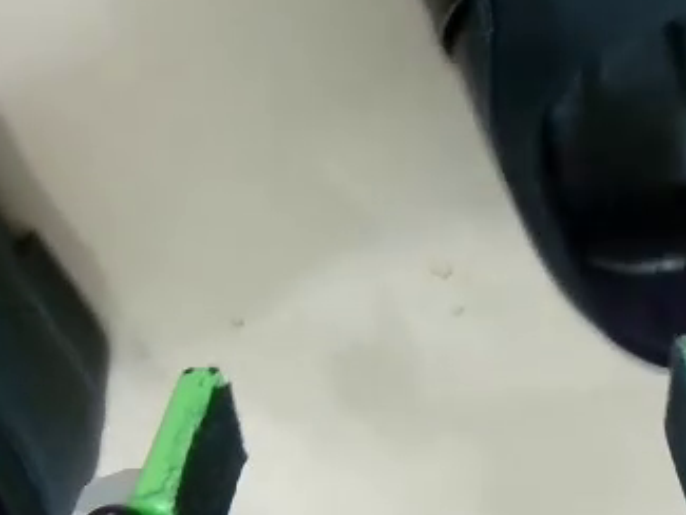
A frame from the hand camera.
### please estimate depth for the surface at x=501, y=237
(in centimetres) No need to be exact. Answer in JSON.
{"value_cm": 26}

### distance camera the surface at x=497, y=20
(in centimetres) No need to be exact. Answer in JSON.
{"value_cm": 11}

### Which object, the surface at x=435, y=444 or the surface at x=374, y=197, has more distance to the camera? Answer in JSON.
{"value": "surface at x=435, y=444"}

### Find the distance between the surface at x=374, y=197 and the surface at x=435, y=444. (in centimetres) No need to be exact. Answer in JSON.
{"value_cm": 14}

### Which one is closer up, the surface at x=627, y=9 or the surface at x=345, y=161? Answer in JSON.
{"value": "surface at x=627, y=9"}

